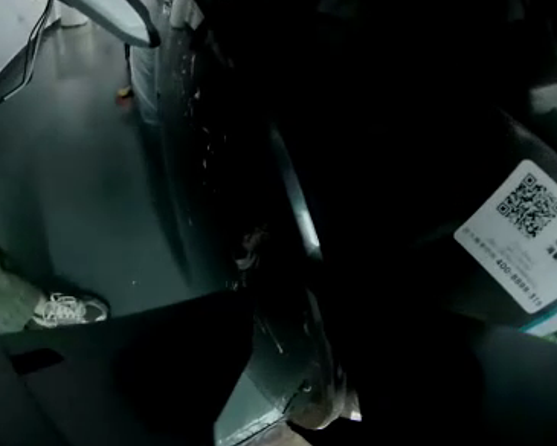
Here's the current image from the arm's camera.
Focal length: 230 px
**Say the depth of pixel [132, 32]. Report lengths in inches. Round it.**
The estimated depth of pixel [132, 32] from the camera is 4 in.

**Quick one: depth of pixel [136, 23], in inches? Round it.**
From the viewpoint of this photo, pixel [136, 23] is 3 in away.

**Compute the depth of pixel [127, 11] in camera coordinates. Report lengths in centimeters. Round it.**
Pixel [127, 11] sits 8 cm from the camera.

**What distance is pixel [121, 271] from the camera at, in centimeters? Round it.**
The range from the camera to pixel [121, 271] is 65 cm.

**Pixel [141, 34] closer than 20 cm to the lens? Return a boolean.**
true

